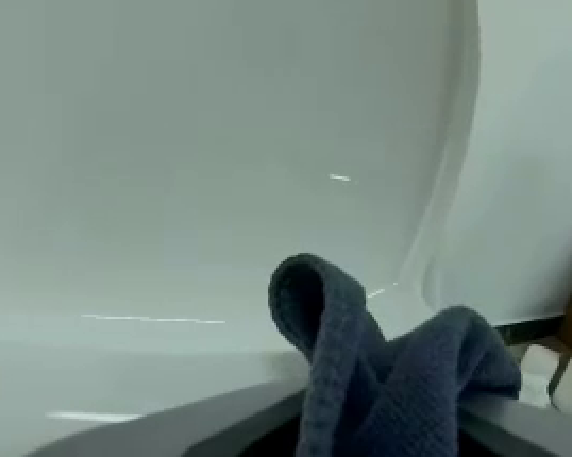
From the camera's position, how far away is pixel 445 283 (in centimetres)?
67.2

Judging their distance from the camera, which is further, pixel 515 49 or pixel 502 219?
pixel 502 219

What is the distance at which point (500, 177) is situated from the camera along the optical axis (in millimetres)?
597

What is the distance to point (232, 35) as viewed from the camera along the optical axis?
151mm

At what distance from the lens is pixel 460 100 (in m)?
0.176

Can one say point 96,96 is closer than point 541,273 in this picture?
Yes

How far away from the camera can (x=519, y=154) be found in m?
0.585

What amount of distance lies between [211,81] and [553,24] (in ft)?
2.625

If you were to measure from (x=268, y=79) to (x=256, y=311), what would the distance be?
0.124 metres

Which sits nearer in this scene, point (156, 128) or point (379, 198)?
point (156, 128)

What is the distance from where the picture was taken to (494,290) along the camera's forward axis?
724mm

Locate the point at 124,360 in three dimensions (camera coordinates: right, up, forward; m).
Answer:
(-0.074, -0.058, 0.137)

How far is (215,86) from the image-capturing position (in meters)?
0.155

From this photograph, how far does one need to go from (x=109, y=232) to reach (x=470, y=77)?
0.753 ft

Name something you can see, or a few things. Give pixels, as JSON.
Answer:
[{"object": "cloth", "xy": [392, 387]}]

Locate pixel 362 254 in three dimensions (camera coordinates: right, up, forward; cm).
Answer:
(4.4, -1.5, 18.4)

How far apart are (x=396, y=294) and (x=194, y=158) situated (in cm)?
13.8

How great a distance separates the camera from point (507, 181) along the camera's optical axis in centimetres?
60.4
